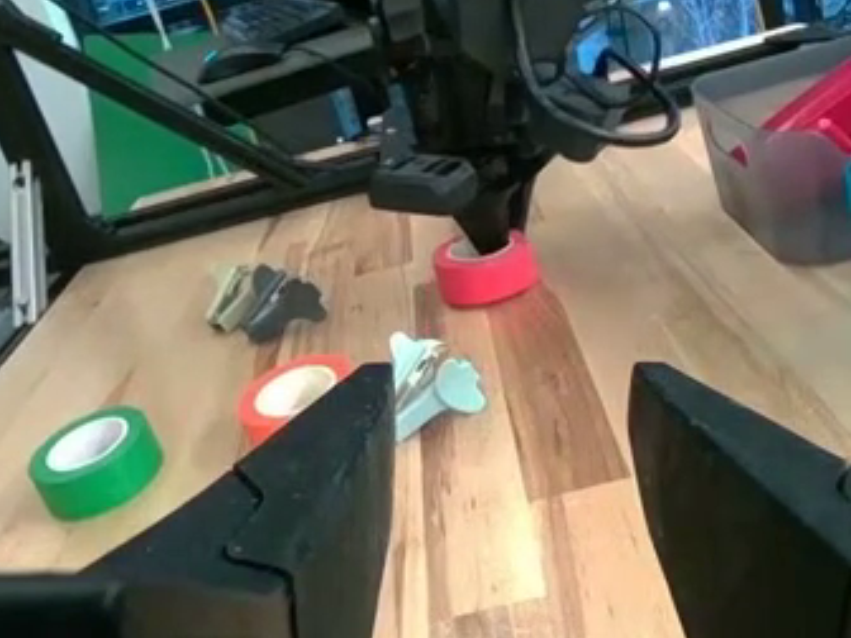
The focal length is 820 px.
> How far is it from the fingertips to the red tape roll at (477, 279)?
approximately 389mm
